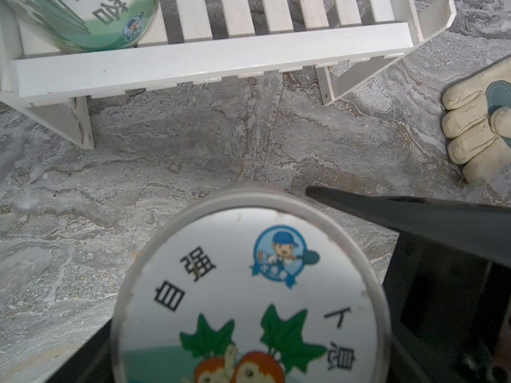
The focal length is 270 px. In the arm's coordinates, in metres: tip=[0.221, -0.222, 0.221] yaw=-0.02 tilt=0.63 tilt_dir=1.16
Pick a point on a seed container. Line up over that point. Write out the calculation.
Seed container: at (250, 312)
Where the gripper would land: (252, 332)
Gap right in the image ≈ -0.005 m
Gap up in the image ≈ 0.013 m
Image right, in the arm's axes = (cos(yaw), sin(yaw)) = (cos(-0.02), sin(-0.02)) = (1.000, -0.020)
Image up, in the arm's axes = (-sin(yaw), cos(yaw)) = (0.020, 1.000)
Move = gap right · image right + gap up · image up = -0.005 · (1.000, -0.020) + 0.013 · (0.020, 1.000) = (-0.005, 0.013) m
Target = tip + move = (0.221, -0.222) + (-0.005, 0.013) = (0.216, -0.209) m
Distance to move = √((-0.005)² + 0.013²) = 0.014 m
Lined up already (within 0.02 m)? 0.014 < 0.02, so yes
